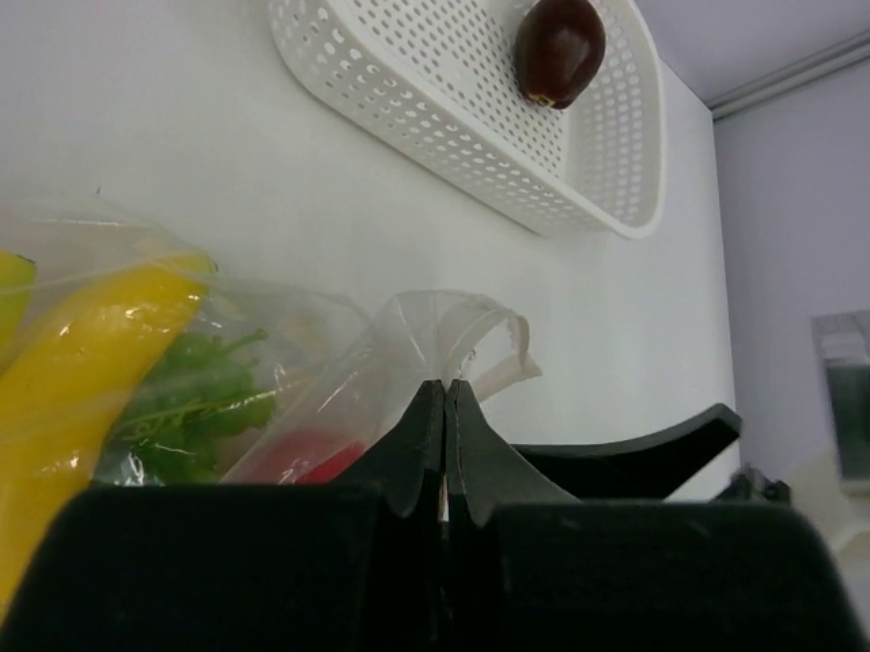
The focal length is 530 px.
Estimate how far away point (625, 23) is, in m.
0.472
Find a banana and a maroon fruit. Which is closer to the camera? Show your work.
Banana: at (95, 345), depth ≈ 19.5 cm
Maroon fruit: at (560, 44), depth ≈ 42.2 cm
Comparison: 19.5 < 42.2
Closer to the camera: banana
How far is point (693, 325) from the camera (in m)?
0.652
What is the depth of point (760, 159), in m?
0.773
